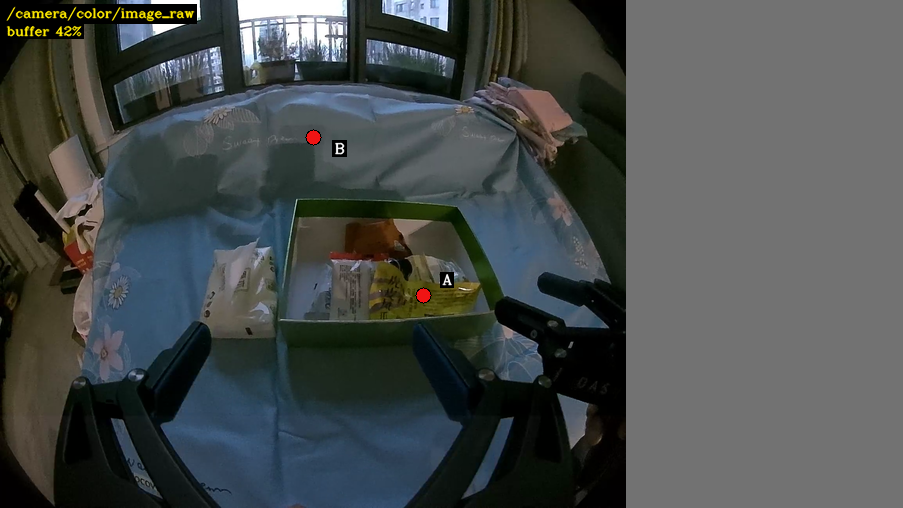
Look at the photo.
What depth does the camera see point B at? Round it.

0.45 metres

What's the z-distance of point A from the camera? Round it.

0.24 metres

